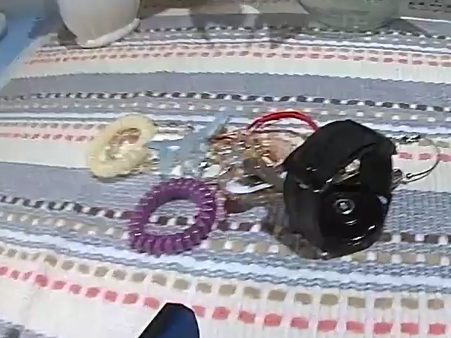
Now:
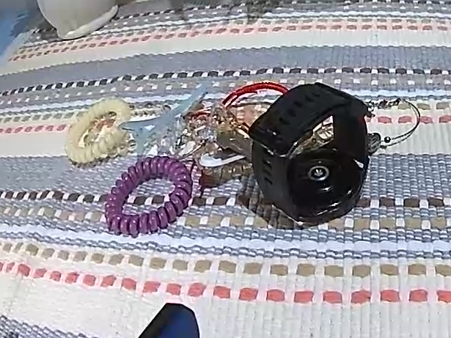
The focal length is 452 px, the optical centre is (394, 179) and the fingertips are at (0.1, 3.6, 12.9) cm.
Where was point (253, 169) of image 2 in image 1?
[282, 199]
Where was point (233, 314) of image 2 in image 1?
out of view
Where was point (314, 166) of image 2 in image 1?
[340, 198]
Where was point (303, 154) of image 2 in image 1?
[330, 187]
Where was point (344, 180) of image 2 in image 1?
[368, 215]
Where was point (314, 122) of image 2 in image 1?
[346, 159]
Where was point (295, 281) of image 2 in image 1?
[318, 310]
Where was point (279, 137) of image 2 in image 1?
[313, 172]
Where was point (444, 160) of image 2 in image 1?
out of view
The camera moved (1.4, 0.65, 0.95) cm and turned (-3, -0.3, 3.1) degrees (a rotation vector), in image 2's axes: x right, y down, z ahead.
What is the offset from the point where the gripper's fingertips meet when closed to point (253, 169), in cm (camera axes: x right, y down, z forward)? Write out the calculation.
In image 1: (282, 199)
Lens distortion: too large to triangulate
Estimated depth ≈ 20.3 cm
Right of the camera ≈ -6.6 cm
Down from the camera ≈ -0.5 cm
From the fingertips = (right, down, depth) - fingertips = (-6.6, -0.5, 20.3) - (0.1, 3.6, 12.9) = (-6.7, -4.1, 7.4) cm
Between the fingers? no
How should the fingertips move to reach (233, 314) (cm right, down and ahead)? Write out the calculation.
In image 1: out of view, so can't triangulate
Estimated depth ≈ 18.8 cm
Right of the camera ≈ -7.2 cm
Down from the camera ≈ 6.1 cm
From the fingertips = (right, down, depth) - fingertips = (-7.2, 6.1, 18.8) - (0.1, 3.6, 12.9) = (-7.3, 2.5, 5.9) cm
Between the fingers? no
